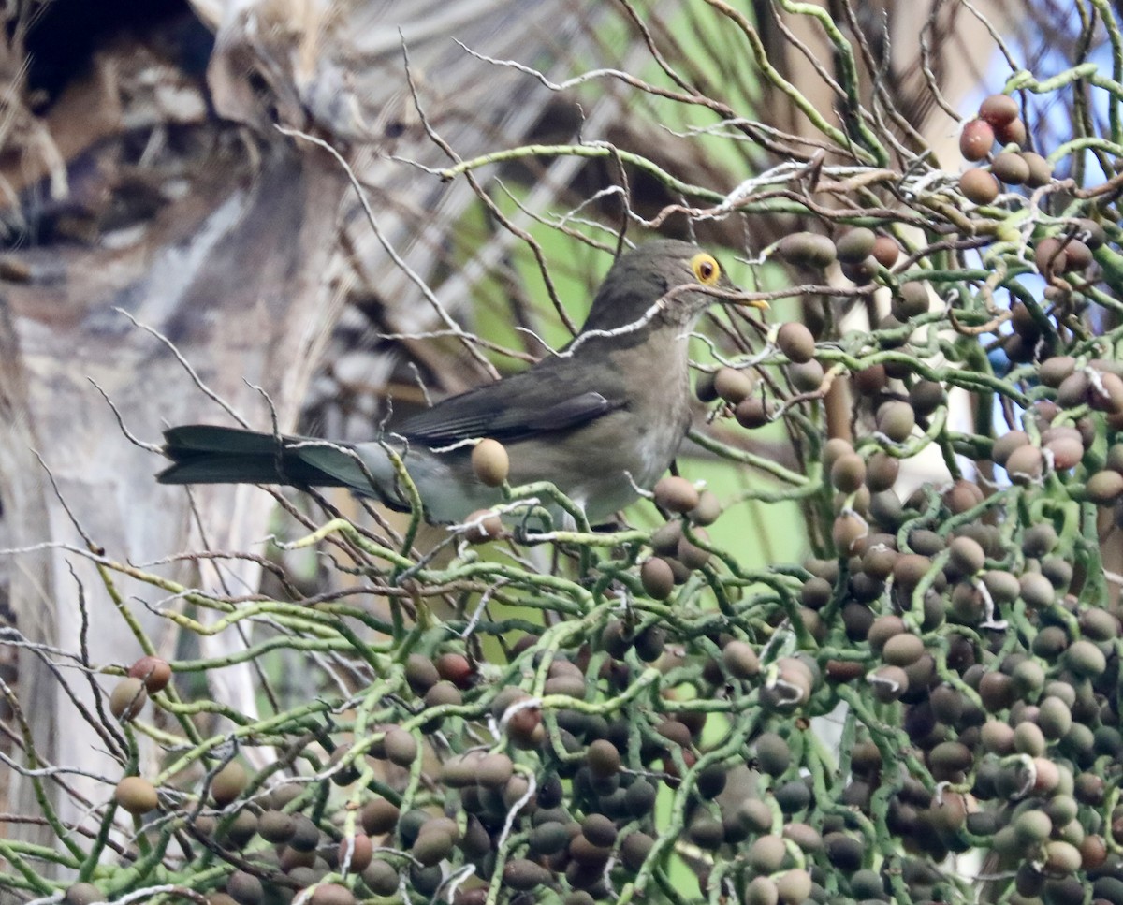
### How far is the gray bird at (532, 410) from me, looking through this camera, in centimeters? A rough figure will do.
82 centimeters

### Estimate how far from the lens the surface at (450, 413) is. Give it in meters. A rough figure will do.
0.82 meters

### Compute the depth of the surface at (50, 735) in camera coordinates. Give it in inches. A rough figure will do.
28 inches

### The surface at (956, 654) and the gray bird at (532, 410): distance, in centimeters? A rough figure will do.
31 centimeters

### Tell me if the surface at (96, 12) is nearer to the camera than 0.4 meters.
no

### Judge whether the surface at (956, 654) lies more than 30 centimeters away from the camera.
yes

